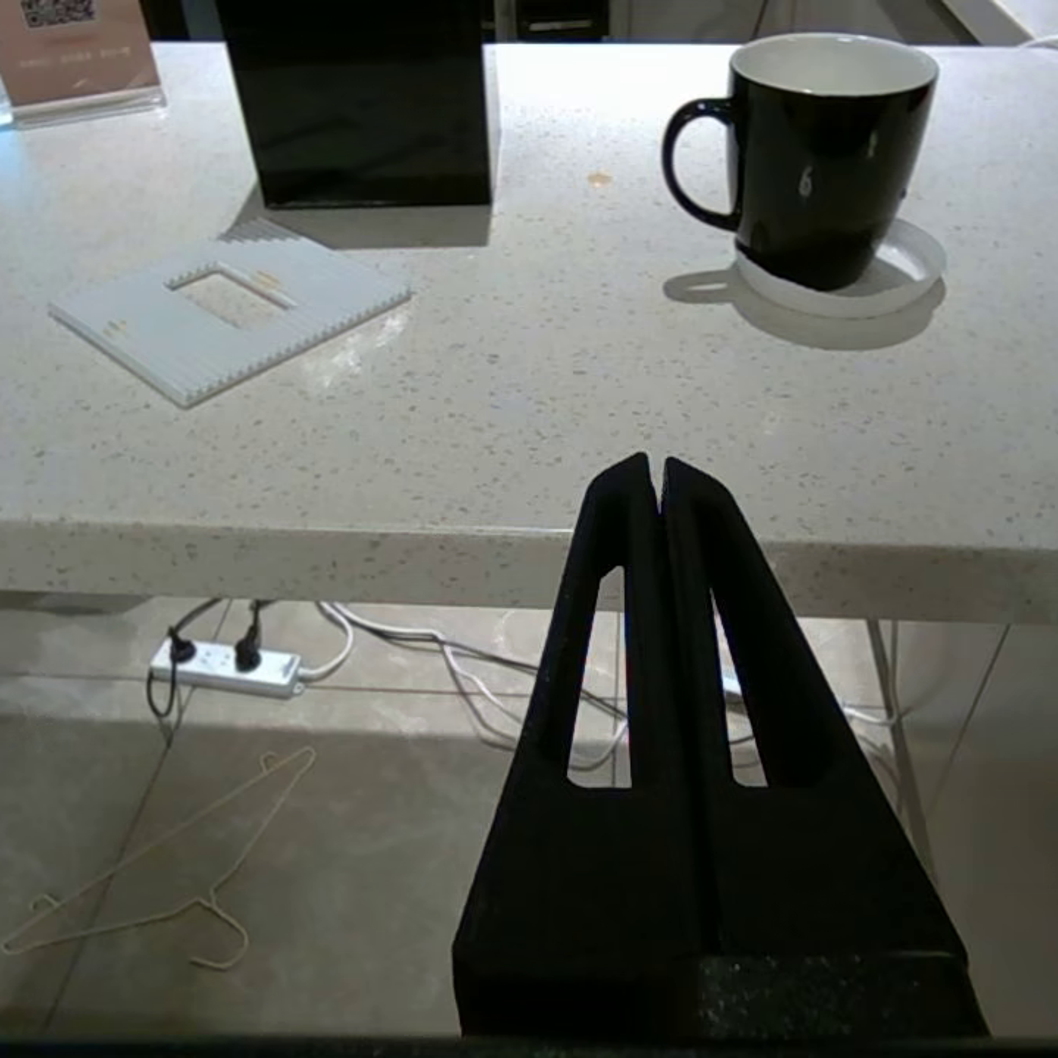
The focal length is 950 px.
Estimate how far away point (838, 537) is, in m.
0.345
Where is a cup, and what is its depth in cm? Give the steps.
Location: (825, 108)
Opposite edges: (683, 105), (906, 183)
Apparent span = √((906 - 683)² + (183 - 105)²) = 236 px
Real span ≈ 11.0 cm
Depth = focal length × real span / apparent span = 950 × 11.0 / 236 = 44.3 cm
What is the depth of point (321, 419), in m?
0.400
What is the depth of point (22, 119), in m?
0.667
